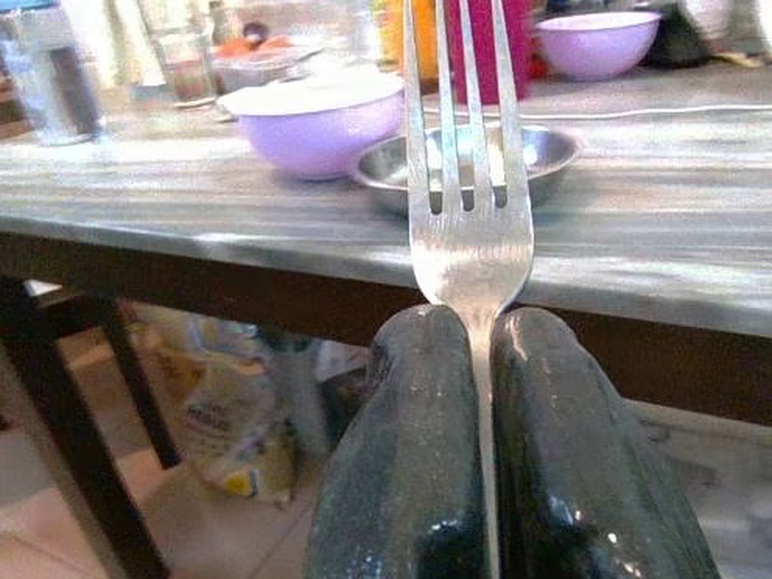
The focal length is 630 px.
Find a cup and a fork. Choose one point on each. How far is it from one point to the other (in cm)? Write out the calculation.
Cup: at (176, 21), depth: about 80.9 cm
Fork: at (470, 246), depth: about 12.0 cm
Offset across the image: about 48.8 cm
Depth offset = 80.9 - 12.0 = 68.9 cm
Total distance = sqrt(offset across the image^2 + depth offset^2) = sqrt(48.8^2 + 68.9^2) = 84.4 cm
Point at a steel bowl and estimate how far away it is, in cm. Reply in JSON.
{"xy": [550, 150], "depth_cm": 43.8}
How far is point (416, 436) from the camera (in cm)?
6.4
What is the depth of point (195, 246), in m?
0.427
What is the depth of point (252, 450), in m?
1.107
